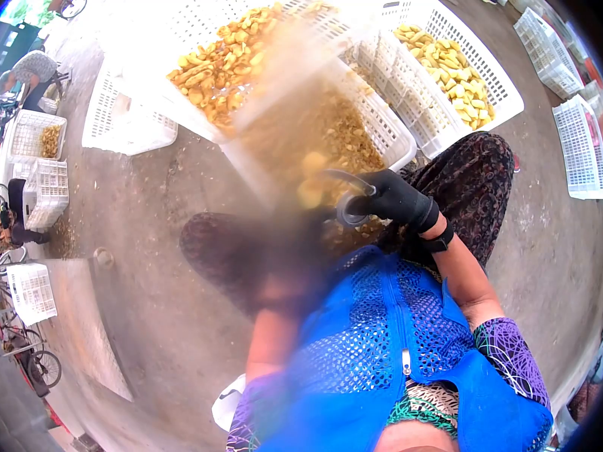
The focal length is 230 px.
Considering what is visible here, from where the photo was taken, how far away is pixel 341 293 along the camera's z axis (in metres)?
0.353

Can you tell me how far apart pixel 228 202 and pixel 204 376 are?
31.95 inches

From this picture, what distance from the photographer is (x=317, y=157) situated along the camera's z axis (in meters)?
0.289

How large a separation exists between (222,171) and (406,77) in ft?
2.256

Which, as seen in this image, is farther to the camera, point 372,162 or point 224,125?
point 372,162

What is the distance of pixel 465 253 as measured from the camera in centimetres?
28.2

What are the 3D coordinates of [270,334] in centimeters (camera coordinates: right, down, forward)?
(-4.6, 17.1, 33.5)

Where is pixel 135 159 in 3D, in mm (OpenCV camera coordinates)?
(-753, -314, 835)

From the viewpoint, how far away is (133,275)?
0.862m

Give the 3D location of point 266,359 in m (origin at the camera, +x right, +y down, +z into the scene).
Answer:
(-0.053, 0.218, 0.329)

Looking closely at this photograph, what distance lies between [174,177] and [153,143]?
7.40 inches

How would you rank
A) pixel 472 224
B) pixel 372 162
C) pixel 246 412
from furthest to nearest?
1. pixel 372 162
2. pixel 472 224
3. pixel 246 412

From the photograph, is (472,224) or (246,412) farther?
(472,224)

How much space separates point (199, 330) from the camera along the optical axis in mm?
837

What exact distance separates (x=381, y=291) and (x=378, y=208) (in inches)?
4.96

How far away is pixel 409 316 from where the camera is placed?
0.244 meters

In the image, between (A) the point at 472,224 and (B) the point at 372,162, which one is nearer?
(A) the point at 472,224

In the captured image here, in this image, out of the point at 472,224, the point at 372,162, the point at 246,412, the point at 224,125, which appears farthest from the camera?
the point at 372,162

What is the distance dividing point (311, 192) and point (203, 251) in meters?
0.211

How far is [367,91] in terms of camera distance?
448mm

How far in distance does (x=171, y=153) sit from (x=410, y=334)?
39.00 inches

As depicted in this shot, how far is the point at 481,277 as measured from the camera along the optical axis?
10.58 inches

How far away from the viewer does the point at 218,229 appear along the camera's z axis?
0.384 meters
